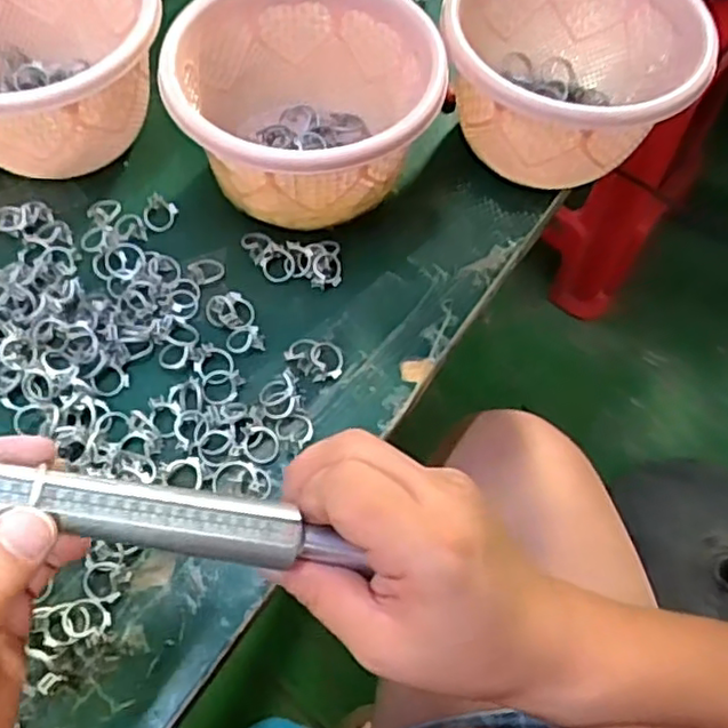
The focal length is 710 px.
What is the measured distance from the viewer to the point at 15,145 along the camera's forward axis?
395mm

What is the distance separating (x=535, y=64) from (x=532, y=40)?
0.016 metres

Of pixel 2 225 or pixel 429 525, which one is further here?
pixel 2 225

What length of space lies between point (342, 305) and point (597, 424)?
2.963ft

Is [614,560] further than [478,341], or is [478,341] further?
[478,341]

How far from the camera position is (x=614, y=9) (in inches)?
17.62

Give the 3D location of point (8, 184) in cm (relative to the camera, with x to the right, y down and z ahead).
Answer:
(-22.3, -11.3, 44.2)

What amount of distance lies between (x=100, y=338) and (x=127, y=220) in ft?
0.281

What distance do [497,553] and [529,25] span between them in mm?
364

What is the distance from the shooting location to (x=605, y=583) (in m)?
0.452

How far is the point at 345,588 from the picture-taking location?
0.254 metres

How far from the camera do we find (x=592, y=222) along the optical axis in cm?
116.5

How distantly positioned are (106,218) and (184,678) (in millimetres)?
262

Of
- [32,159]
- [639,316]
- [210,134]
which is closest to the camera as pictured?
[210,134]

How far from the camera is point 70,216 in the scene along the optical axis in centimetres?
42.6

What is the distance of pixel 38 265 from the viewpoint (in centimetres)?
39.9

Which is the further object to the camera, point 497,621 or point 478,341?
point 478,341

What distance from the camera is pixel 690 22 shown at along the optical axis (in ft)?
1.323

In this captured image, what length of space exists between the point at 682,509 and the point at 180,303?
97.9 cm

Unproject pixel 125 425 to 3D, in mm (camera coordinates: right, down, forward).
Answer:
(-123, 32, 364)

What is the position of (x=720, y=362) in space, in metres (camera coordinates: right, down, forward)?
(0.609, -0.002, 1.234)

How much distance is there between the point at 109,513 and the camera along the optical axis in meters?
0.222

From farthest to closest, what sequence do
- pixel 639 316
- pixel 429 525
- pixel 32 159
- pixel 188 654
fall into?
pixel 639 316, pixel 32 159, pixel 188 654, pixel 429 525
